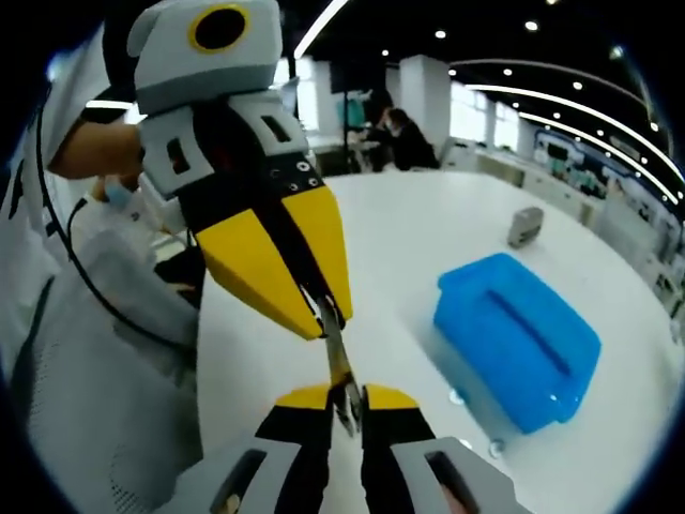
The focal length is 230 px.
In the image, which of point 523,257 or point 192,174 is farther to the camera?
point 523,257

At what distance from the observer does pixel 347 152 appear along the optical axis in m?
1.70

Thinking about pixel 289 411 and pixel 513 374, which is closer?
pixel 289 411

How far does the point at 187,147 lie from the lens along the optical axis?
6.6cm

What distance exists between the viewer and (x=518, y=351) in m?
0.17

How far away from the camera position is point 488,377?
0.15m

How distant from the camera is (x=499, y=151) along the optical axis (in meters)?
3.55

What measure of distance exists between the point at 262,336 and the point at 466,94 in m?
5.19

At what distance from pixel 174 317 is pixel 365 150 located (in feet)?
7.21

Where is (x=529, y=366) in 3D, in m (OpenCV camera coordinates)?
(0.180, 0.093, 0.153)

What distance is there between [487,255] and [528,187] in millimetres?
2651

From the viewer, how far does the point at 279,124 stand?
8.8 centimetres

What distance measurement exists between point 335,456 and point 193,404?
0.14 metres

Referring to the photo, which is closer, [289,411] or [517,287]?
[289,411]

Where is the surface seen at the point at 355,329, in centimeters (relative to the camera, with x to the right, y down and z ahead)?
(1.0, 5.5, 21.1)

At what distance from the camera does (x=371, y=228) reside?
381 mm

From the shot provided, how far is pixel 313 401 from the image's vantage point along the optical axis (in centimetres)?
8.5
